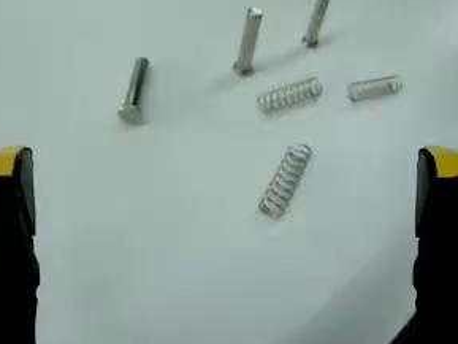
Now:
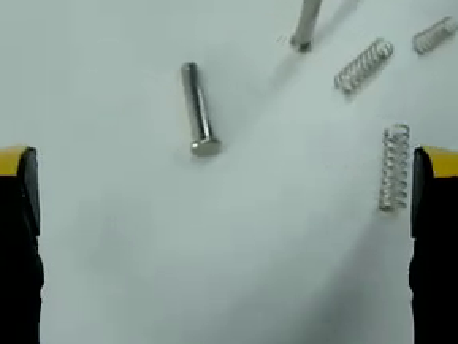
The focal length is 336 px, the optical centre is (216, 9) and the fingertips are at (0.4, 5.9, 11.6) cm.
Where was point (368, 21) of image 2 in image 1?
[313, 65]
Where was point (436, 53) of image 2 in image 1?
[372, 103]
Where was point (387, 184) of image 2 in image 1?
[273, 189]
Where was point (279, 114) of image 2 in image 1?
[201, 113]
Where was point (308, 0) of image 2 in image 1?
[247, 29]
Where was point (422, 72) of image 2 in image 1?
[350, 115]
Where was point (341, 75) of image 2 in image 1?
[265, 96]
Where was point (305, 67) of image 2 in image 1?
[239, 86]
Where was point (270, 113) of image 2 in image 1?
[194, 110]
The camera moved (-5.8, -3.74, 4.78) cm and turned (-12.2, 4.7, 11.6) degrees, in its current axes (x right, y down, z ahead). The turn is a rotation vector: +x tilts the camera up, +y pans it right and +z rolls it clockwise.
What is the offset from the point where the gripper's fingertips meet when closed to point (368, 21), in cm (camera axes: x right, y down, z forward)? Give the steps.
Match in image 1: (313, 65)
Lens distortion: too large to triangulate
Depth by eye ≈ 25.1 cm
Right of the camera ≈ 12.2 cm
Down from the camera ≈ 1.0 cm
From the fingertips = (right, down, depth) - fingertips = (12.2, 1.0, 25.1) - (0.4, 5.9, 11.6) = (11.8, -4.9, 13.5) cm
Between the fingers? no
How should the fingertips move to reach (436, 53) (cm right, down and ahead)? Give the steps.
Match in image 1: (372, 103)
Lens distortion: too large to triangulate
Depth by eye ≈ 22.5 cm
Right of the camera ≈ 17.5 cm
Down from the camera ≈ 3.5 cm
From the fingertips = (right, down, depth) - fingertips = (17.5, 3.5, 22.5) - (0.4, 5.9, 11.6) = (17.1, -2.4, 10.9) cm
Between the fingers? no
